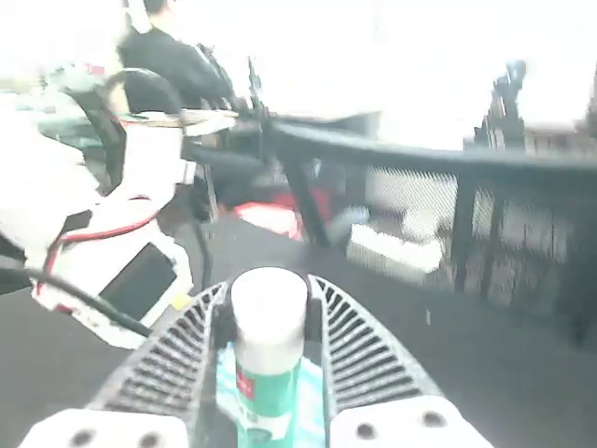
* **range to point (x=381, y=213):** 601 millimeters
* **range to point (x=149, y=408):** 82 millimeters
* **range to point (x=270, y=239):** 701 millimeters
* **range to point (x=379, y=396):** 84 millimeters
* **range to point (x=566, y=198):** 422 millimeters
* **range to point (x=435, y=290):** 536 millimeters
